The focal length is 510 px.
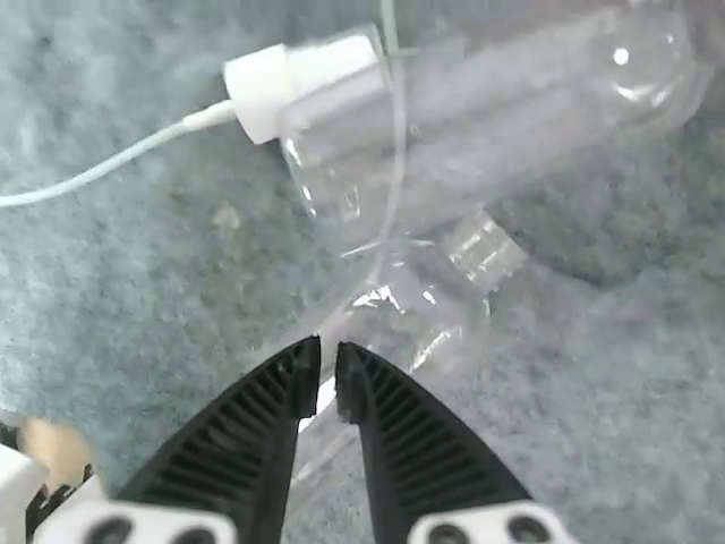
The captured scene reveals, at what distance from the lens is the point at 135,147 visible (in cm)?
17.6

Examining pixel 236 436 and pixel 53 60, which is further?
pixel 53 60

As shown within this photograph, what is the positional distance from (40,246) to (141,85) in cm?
7.2

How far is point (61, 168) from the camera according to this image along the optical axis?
17.9 centimetres

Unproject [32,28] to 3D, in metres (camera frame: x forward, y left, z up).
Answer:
(0.170, 0.114, 0.082)

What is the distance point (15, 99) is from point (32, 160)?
0.069 ft

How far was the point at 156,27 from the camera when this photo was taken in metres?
0.166

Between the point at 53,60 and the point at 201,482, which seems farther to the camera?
the point at 53,60

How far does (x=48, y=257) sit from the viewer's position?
0.621ft

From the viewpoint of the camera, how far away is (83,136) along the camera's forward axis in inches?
6.93

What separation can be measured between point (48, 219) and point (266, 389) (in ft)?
0.419

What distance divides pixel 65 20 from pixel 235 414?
0.494 feet

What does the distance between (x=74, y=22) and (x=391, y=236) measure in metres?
0.127

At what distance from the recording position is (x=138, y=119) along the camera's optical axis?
0.173m

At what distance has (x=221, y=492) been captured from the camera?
0.084 meters

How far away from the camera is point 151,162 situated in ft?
0.580

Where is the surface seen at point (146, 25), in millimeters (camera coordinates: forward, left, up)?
(167, 74, 81)

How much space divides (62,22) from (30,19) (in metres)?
0.012

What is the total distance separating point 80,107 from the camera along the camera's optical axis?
0.569 ft

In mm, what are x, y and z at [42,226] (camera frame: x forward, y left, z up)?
(186, 120, 17)
